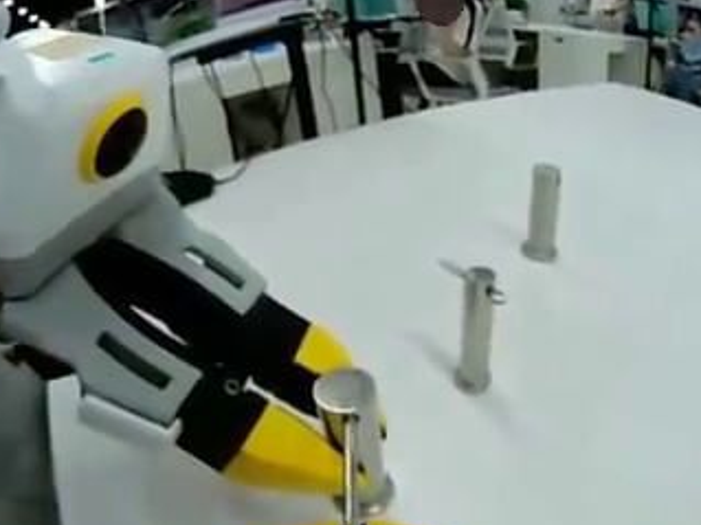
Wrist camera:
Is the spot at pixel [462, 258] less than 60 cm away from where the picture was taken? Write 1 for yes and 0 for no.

1

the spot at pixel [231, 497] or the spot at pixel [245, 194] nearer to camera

the spot at pixel [231, 497]

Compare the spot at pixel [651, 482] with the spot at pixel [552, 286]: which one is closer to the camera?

the spot at pixel [651, 482]

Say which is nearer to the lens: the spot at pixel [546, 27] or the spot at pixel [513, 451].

the spot at pixel [513, 451]

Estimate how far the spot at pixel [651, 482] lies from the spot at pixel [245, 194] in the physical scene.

~43 cm

